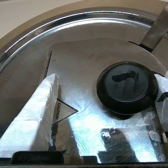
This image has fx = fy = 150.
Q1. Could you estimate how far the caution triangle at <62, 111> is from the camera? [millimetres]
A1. approx. 121 mm

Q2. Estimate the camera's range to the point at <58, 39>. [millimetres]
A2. approx. 179 mm

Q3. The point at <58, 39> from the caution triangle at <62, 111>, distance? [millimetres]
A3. approx. 95 mm

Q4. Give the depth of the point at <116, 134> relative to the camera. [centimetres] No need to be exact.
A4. approx. 10 cm

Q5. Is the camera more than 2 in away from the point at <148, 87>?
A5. yes

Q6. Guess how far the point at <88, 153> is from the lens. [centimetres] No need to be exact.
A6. approx. 10 cm

